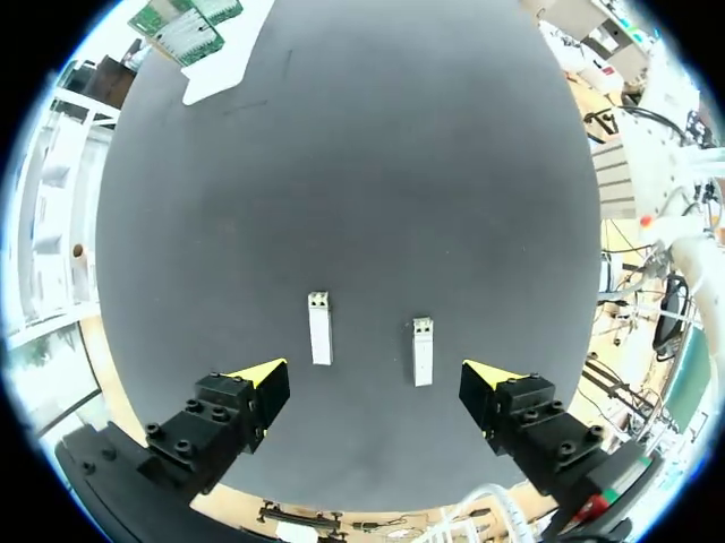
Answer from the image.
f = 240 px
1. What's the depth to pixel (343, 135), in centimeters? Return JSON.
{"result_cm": 16.1}
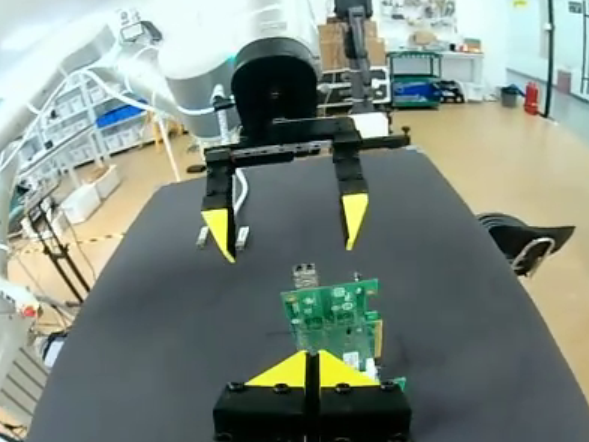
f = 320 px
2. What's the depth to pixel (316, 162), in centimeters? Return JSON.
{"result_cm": 72.8}
